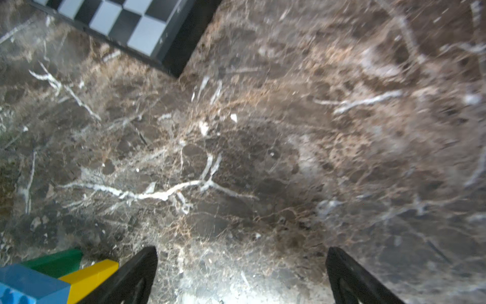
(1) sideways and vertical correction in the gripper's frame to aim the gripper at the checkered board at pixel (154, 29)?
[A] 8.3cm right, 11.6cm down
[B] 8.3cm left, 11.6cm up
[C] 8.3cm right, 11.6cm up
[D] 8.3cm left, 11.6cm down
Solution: B
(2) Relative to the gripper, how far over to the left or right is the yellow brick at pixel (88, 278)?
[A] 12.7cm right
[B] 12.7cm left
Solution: B
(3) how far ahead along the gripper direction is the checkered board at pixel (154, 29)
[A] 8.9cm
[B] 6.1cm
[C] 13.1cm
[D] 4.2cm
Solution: C
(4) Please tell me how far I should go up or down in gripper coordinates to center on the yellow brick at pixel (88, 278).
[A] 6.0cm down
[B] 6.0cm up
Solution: A
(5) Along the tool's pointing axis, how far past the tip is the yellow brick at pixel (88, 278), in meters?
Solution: 0.021m
